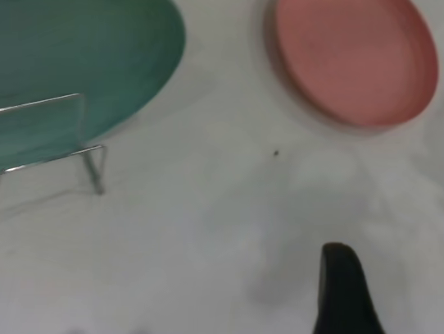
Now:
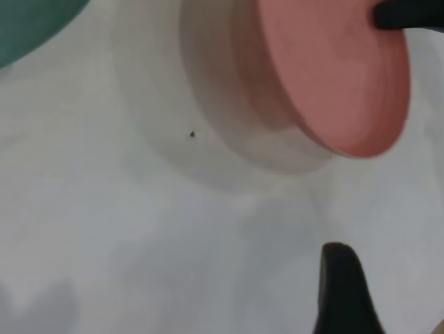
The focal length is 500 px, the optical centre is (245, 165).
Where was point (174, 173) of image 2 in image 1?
[265, 187]
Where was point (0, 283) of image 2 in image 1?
[142, 270]
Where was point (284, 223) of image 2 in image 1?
[367, 225]
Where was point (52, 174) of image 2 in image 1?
[172, 192]
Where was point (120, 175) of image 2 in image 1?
[221, 191]
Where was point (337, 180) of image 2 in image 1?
[419, 186]
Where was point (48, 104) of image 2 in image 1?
[167, 143]
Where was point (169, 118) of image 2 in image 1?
[257, 145]
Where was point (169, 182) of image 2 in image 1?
[260, 195]
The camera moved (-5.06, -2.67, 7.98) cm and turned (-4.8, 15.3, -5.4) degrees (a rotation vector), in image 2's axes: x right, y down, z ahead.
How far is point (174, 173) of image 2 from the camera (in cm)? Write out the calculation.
Same point in image 1: (265, 187)
Lens distortion: small
Corrected for the turn = (265, 187) rotated by (4.8, -15.3, 5.4) degrees = (129, 140)
Parallax in x = 129 - 174 = -45 px
Pixels from centre = 129 - 245 = -116 px
Depth = (focal length * move right - pixels from centre * move ahead) / parallax = (500 * (-5.06) - (-116) * 7.98) / (-45) = (-2530 - (-925.68)) / (-45) = -1604.32 / (-45) = 35.7 cm
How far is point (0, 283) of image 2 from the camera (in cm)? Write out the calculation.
Same point in image 1: (142, 270)
Lens distortion: small
Corrected for the turn = (142, 270) rotated by (4.8, -15.3, 5.4) degrees = (-15, 217)
Parallax in y = 217 - 283 = -66 px
Pixels from centre = 217 - 165 = 52 px
Depth = (focal length * move down - pixels from centre * move ahead) / parallax = (500 * (-2.67) - 52 * 7.98) / (-66) = (-1335 - 414.96) / (-66) = -1749.96 / (-66) = 26.5 cm
